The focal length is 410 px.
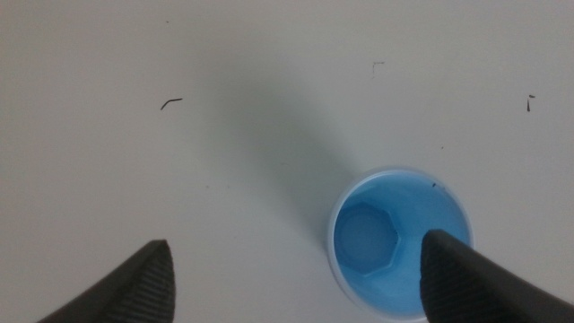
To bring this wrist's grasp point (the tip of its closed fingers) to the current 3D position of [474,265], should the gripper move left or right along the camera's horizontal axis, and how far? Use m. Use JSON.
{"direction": "right", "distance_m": 0.039}

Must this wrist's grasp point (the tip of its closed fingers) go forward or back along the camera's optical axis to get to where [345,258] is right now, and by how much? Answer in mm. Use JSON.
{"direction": "forward", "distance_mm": 146}

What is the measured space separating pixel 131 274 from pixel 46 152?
0.217 m

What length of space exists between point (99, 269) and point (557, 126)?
0.329 meters

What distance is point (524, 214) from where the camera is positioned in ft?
0.917

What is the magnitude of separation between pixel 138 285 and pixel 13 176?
224mm

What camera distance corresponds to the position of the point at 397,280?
0.249 meters

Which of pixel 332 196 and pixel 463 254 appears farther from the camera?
pixel 332 196

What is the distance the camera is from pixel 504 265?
271 mm

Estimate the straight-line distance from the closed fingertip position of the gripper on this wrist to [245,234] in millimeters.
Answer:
151

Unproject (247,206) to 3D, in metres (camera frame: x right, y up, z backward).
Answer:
(-0.026, -0.030, -0.270)

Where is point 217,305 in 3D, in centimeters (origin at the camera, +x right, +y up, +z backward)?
(-4.3, -9.0, -25.5)

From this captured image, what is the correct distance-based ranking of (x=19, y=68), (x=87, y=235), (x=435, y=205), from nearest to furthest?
(x=435, y=205) < (x=87, y=235) < (x=19, y=68)

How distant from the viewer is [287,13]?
0.992 feet

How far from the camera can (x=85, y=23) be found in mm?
291

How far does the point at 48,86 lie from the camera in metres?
0.280

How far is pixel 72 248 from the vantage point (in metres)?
0.258

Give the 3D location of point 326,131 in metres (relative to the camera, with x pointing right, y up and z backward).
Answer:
(0.028, 0.021, -0.284)

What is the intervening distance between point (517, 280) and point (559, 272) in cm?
23.3

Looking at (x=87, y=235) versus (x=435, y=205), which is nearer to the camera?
(x=435, y=205)

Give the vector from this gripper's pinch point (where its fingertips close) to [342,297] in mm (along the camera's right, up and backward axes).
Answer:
(32, -56, -142)

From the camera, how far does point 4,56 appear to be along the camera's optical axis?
283 mm

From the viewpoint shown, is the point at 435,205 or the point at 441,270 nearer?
the point at 441,270

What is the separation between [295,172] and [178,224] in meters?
0.084

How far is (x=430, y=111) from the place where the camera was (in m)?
0.292

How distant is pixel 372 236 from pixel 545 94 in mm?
169

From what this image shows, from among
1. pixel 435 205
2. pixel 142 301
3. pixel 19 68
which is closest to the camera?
pixel 142 301
